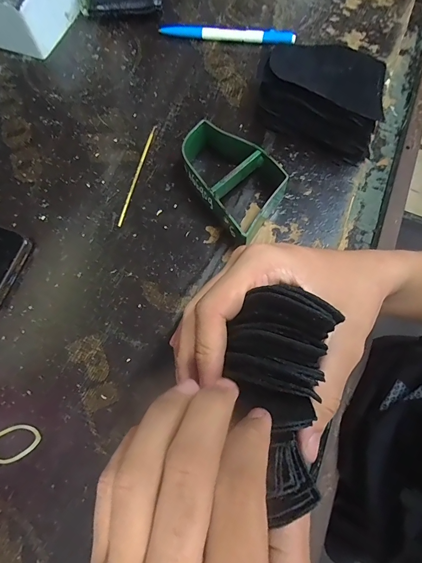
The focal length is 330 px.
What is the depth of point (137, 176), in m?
0.290
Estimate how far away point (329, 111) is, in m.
0.256
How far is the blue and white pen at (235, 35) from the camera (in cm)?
34.0
